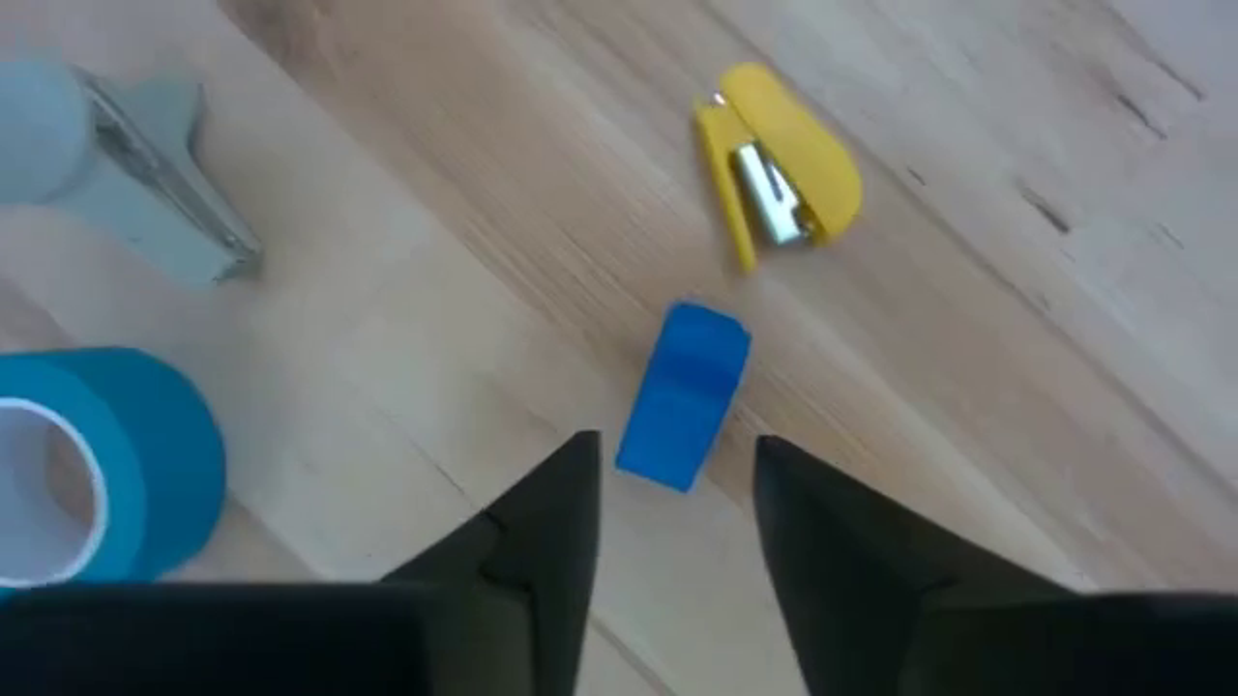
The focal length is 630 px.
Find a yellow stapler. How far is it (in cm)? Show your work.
Location: (784, 171)
Opposite edges: (751, 63), (806, 239)
Span in pixels = √((806 − 751)² + (239 − 63)²) = 184 px
Real span ≈ 3.6 cm
Depth = focal length × real span ÷ span in pixels = 630 × 3.6 ÷ 184 = 12.3 cm
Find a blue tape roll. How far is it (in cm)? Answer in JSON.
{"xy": [118, 399], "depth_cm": 13.9}
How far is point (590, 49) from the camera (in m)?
0.14
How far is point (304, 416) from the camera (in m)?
0.16
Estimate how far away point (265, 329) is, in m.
0.15
